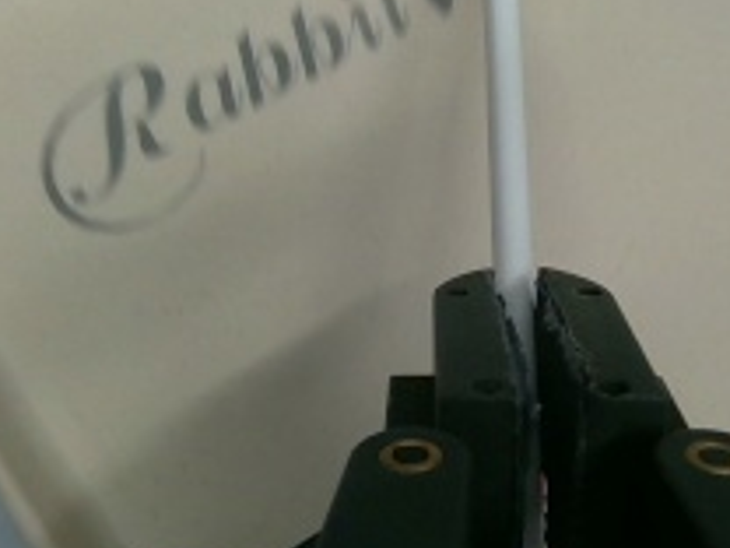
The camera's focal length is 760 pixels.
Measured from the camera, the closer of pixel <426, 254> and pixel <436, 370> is pixel <436, 370>.
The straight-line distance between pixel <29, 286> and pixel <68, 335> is 12 millimeters.
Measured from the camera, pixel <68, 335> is 137 millimeters away.
